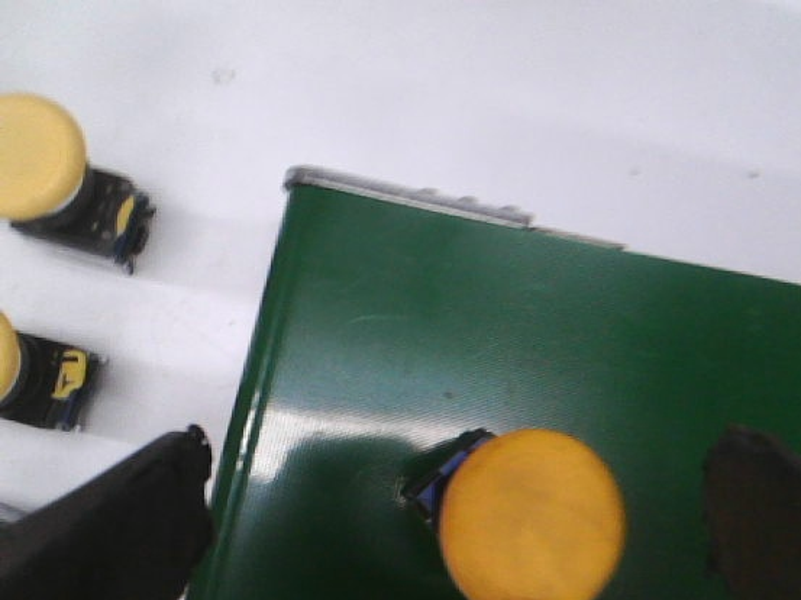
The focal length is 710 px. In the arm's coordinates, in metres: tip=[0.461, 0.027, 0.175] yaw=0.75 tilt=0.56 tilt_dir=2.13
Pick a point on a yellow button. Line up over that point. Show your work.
Yellow button: pixel (532, 525)
Going straight down, the gripper lands at: (436, 505)
Gap right in the image ≈ 0.019 m
Gap up in the image ≈ -0.003 m
Image right, in the arm's axes = (cos(yaw), sin(yaw)) = (cos(0.75), sin(0.75)) = (0.732, 0.682)
Image up, in the arm's axes = (-sin(yaw), cos(yaw)) = (-0.682, 0.732)
Move = gap right · image right + gap up · image up = 0.019 · (0.732, 0.682) + (-0.003) · (-0.682, 0.732) = (0.016, 0.011) m
New position = tip + move = (0.461, 0.027) + (0.016, 0.011) = (0.477, 0.038) m
Distance to move = √(0.016² + 0.011²) = 0.019 m
Lined up before moving (within 0.02 m)? 0.019 < 0.02, so yes
